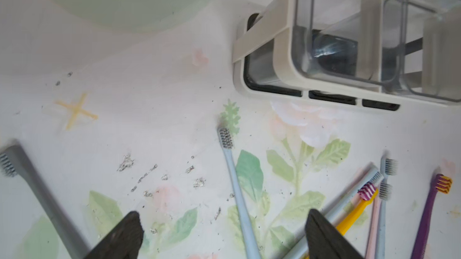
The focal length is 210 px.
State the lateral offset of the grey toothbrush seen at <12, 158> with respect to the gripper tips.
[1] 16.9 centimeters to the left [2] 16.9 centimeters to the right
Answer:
1
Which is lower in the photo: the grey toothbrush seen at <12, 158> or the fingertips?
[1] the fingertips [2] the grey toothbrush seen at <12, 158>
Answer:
1
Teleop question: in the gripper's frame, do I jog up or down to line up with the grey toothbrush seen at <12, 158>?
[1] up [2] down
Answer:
2
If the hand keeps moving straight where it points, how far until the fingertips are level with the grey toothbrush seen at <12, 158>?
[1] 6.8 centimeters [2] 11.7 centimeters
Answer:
1
